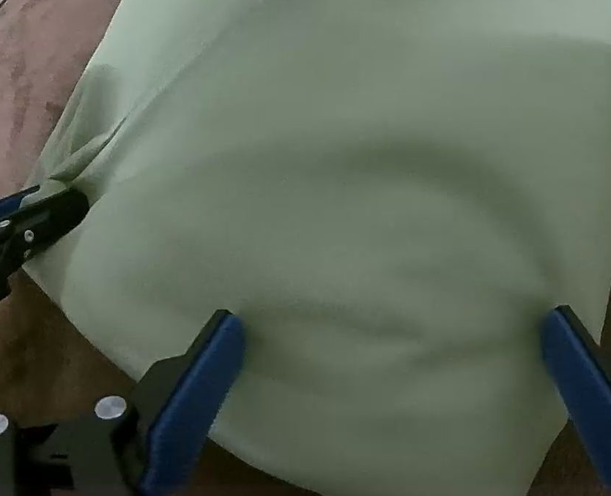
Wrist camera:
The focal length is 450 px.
How far does the spot at pixel (78, 94) sit from the spot at pixel (410, 72)? Report lengths in inches. Just the number.

6.9

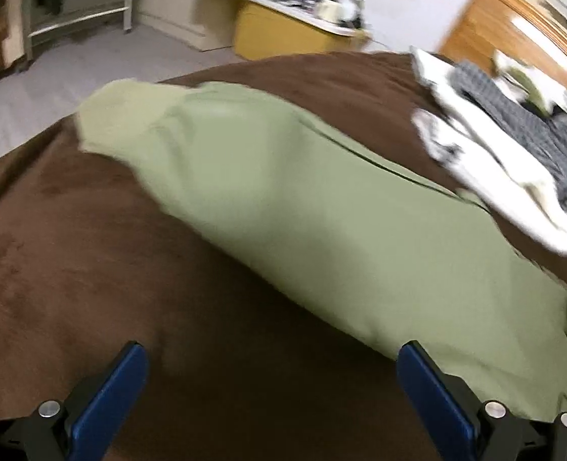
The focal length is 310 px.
How far does the spot at pixel (86, 278) sit from the spot at pixel (121, 106)? Report lengths in inches. Just the number.

4.0

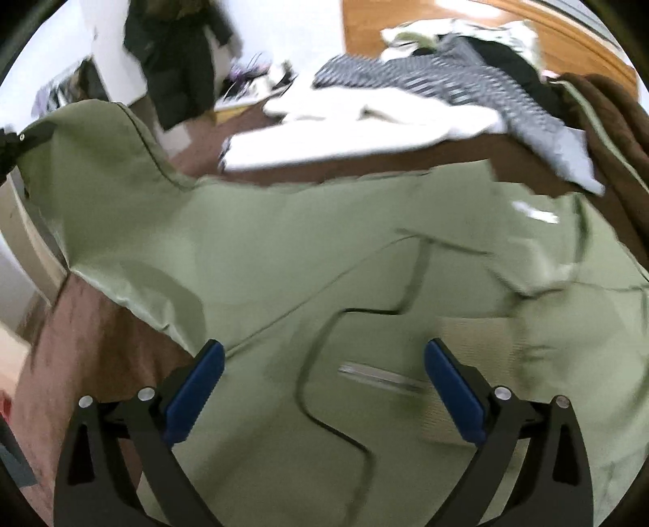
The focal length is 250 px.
How far does the spot at pixel (527, 264) sit from the spot at pixel (364, 418)? Report lengths in inches. Just the number.

7.6

